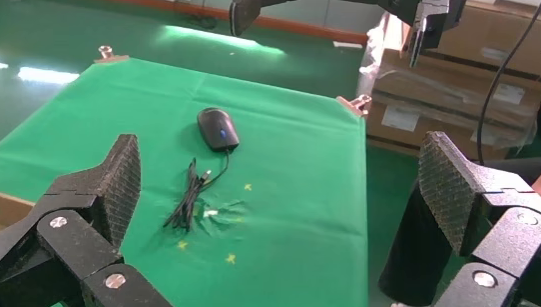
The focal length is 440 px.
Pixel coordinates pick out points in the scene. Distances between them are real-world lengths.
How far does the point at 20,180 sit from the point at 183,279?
0.310 meters

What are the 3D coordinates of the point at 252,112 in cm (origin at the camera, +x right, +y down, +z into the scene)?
(-3.7, -8.1, 84.5)

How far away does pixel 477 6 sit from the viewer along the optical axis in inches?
60.85

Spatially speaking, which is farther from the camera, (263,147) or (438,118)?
(438,118)

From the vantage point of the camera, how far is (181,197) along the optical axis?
2.129 feet

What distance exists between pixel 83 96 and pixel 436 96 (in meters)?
1.412

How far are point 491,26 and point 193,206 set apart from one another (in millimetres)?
1412

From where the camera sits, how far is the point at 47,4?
2.975 m

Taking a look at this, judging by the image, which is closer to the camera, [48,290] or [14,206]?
[48,290]

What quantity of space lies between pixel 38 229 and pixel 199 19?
311.8cm

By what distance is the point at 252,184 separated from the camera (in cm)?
68.6

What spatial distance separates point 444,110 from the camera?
181.1 centimetres

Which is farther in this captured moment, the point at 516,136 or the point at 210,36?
the point at 210,36

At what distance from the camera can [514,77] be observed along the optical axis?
165.1 centimetres

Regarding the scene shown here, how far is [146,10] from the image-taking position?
3059 mm

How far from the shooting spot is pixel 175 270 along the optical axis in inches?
21.58

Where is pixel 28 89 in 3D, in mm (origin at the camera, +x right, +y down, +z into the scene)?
(-1222, -322, 2118)

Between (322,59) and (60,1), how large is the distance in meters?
1.964

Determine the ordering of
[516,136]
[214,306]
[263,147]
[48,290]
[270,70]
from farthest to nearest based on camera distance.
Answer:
[270,70], [516,136], [263,147], [214,306], [48,290]

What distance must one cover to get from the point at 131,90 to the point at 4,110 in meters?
1.469

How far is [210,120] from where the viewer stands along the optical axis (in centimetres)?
76.1

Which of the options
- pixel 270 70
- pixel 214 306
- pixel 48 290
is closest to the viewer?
pixel 48 290

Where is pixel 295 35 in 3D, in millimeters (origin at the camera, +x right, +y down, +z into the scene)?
(173, -817, 2970)
